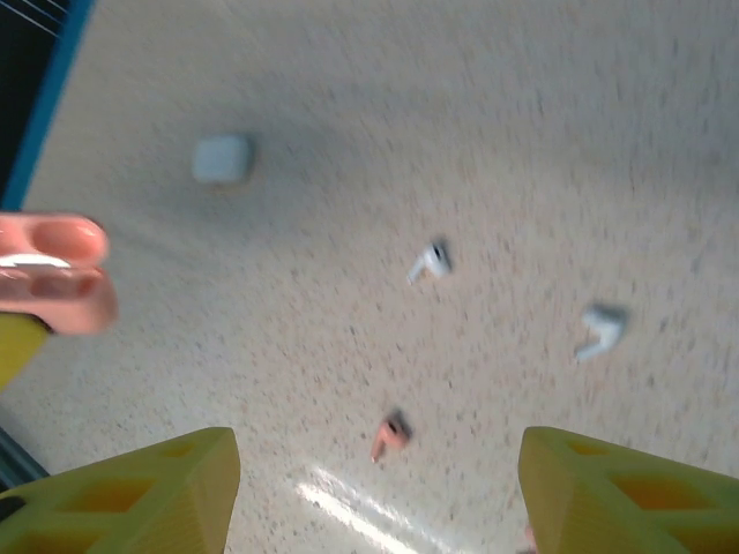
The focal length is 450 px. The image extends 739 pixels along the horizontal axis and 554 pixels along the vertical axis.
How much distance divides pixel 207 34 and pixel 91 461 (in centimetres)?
44.9

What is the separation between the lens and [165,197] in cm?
45.5

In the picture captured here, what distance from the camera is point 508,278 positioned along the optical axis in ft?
0.952

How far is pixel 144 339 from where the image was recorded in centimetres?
43.3

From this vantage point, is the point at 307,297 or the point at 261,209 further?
the point at 261,209

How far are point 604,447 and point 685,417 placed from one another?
20.6 cm

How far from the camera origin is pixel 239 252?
0.398 metres

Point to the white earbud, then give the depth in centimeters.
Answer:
[431, 262], 30.3 centimeters

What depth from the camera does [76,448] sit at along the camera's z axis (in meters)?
0.451

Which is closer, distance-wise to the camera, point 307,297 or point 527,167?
point 527,167

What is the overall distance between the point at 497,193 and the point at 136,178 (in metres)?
0.385

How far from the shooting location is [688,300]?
245mm

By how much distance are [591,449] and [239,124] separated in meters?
0.423

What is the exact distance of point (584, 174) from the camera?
280 mm

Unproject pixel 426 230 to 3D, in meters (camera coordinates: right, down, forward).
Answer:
(0.039, -0.036, 0.321)

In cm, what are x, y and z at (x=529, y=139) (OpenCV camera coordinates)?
(10.5, -9.5, 29.9)

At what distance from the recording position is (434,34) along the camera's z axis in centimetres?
34.6
